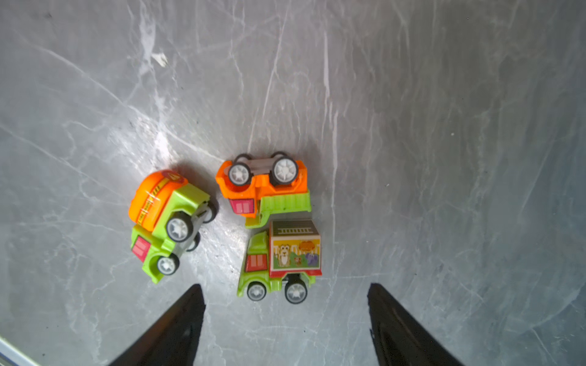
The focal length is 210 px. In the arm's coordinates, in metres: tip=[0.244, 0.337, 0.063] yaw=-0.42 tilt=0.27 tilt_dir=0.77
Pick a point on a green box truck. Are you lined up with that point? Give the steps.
Green box truck: pixel (278, 263)
Where the gripper would land: (284, 265)
Gap right in the picture: about -0.003 m
Gap up in the picture: about 0.002 m
Picture right, in the arm's axes = (cos(yaw), sin(yaw)) = (cos(-0.42), sin(-0.42)) = (0.913, -0.408)
Picture up, in the arm's axes = (-sin(yaw), cos(yaw)) = (0.408, 0.913)
Move = gap right * picture right + gap up * picture up = -0.003 * (0.913, -0.408) + 0.002 * (0.408, 0.913) = (-0.002, 0.003) m
New position = tip + move = (0.244, 0.337) + (-0.002, 0.003) = (0.242, 0.340) m
Length of the move = sqrt((-0.002)^2 + 0.003^2) = 0.004 m
Lined up (within 0.02 m)? 0.004 < 0.02, so yes
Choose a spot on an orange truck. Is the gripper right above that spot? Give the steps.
Orange truck: pixel (263, 186)
Where the gripper would land: (284, 265)
Gap right in the picture: about -0.011 m
Gap up in the picture: about 0.043 m
Picture right, in the arm's axes = (cos(yaw), sin(yaw)) = (cos(-0.42), sin(-0.42)) = (0.913, -0.408)
Picture up, in the arm's axes = (-sin(yaw), cos(yaw)) = (0.408, 0.913)
Move = gap right * picture right + gap up * picture up = -0.011 * (0.913, -0.408) + 0.043 * (0.408, 0.913) = (0.008, 0.044) m
New position = tip + move = (0.244, 0.337) + (0.008, 0.044) = (0.252, 0.381) m
Length of the move = sqrt(0.008^2 + 0.044^2) = 0.045 m
Lined up (within 0.02 m)? 0.045 >= 0.02, so no
